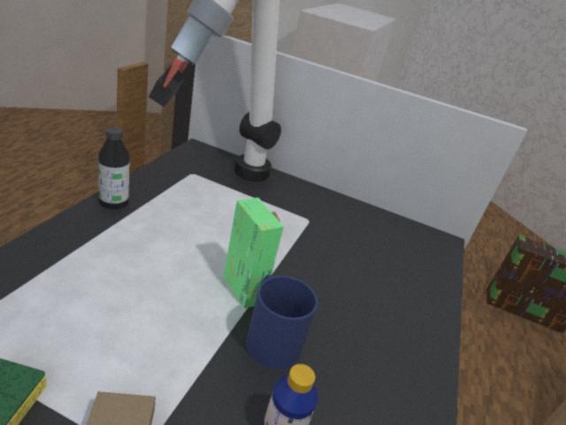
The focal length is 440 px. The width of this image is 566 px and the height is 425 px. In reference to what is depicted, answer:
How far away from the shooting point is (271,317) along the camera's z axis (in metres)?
0.606

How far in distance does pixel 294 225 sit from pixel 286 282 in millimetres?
322

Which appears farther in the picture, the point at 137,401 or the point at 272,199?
the point at 272,199

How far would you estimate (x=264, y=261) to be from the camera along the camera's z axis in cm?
70.2

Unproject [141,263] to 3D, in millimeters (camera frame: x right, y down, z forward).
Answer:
(-250, 90, 784)

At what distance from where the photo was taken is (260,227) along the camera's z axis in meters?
0.664

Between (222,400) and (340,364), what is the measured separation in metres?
0.194

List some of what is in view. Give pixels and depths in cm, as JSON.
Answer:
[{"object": "mug", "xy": [276, 331], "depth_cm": 61.5}, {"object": "bottle", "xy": [293, 398], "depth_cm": 51.4}, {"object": "box", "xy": [251, 249], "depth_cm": 69.2}, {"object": "block", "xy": [168, 90], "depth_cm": 77.1}]

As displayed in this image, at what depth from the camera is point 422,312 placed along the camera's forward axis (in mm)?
832

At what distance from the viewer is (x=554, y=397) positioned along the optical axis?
5.813 feet

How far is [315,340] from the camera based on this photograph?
71.9cm

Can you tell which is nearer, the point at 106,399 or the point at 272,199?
the point at 106,399

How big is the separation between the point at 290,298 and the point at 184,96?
1.822 meters

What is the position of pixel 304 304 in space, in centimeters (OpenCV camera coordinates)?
(3.3, 13.9, 67.7)

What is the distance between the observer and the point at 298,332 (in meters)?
0.621

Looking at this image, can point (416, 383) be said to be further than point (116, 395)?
Yes

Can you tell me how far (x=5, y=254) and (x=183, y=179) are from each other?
1.366 feet

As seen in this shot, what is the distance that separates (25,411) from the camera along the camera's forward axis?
523mm
